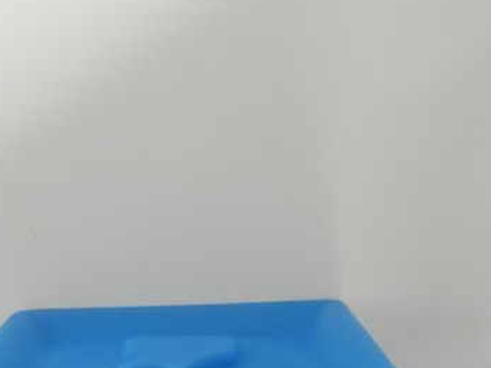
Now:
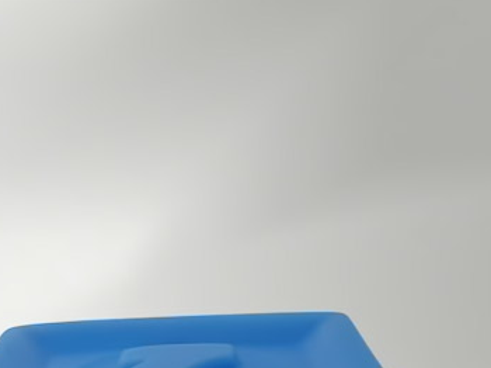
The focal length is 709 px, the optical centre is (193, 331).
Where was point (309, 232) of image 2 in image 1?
[421, 364]
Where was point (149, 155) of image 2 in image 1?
[88, 223]
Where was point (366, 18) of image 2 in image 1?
out of view
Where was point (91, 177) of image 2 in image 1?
out of view
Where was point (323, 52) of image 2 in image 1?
out of view
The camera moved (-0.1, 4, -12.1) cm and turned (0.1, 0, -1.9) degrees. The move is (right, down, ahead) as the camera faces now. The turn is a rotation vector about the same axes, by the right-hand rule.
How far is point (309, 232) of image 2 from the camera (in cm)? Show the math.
Same point in image 1: (421, 364)
Lens distortion: small
With the camera's turn undone = (421, 364) rotated by (-0.1, 0, 1.9) degrees = (420, 373)
Shift in y = 373 - 232 = 141 px
Pixels from centre = 373 - 331 = 42 px
Depth = (focal length * move down - pixels from centre * move ahead) / shift = (709 * 4 - 42 * (-12.1)) / 141 = (2836 - (-508.2)) / 141 = 3344.2 / 141 = 23.7 cm
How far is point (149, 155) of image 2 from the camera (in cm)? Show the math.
Same point in image 1: (88, 223)
Lens distortion: small
With the camera's turn undone = (88, 223) rotated by (-0.1, 0, 1.9) degrees = (92, 221)
Shift in y = 221 - 155 = 66 px
Pixels from centre = 221 - 331 = -110 px
Depth = (focal length * move down - pixels from centre * move ahead) / shift = (709 * 4 - (-110) * (-12.1)) / 66 = (2836 - 1331) / 66 = 1505 / 66 = 22.8 cm
